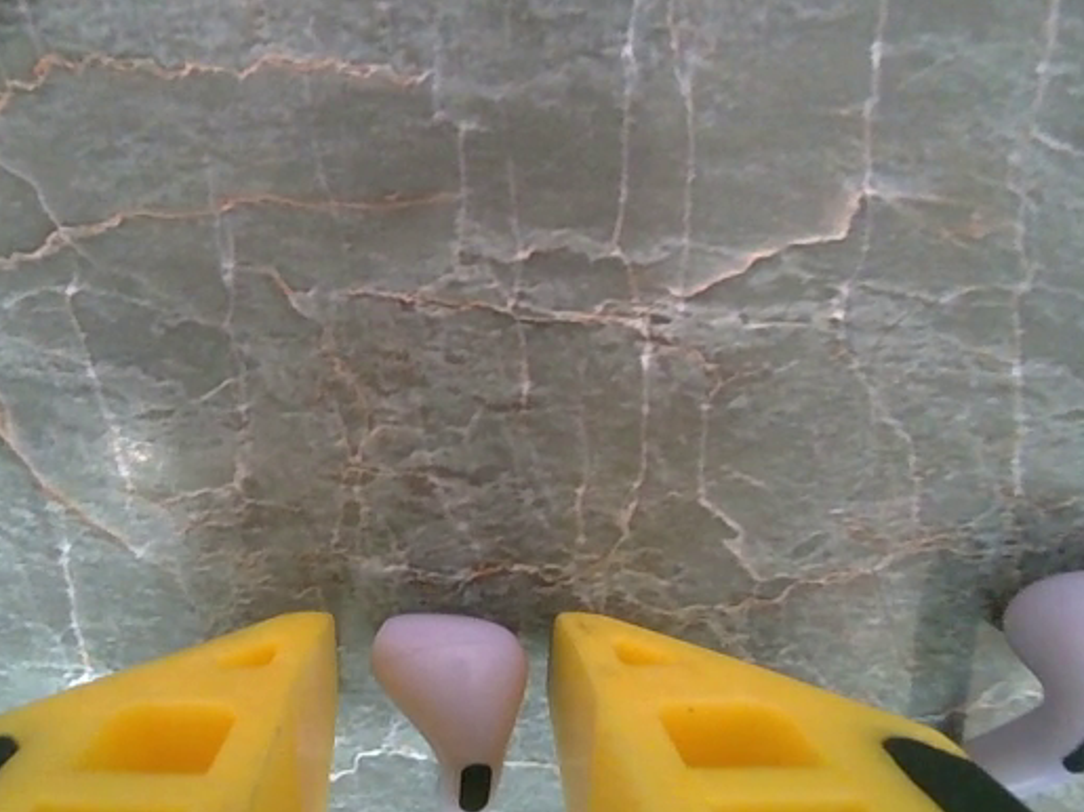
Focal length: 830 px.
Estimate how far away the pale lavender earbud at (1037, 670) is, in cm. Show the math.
Physical span ≈ 2.1 cm
Edges: (1037, 583), (1037, 792)
Span in pixels = 792 - 583 = 209 px
Depth = focal length · physical span / span in pixels = 830 · 2.1 / 209 = 8.3 cm
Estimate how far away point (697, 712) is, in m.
0.070
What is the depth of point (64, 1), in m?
0.075
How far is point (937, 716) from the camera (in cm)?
9.2
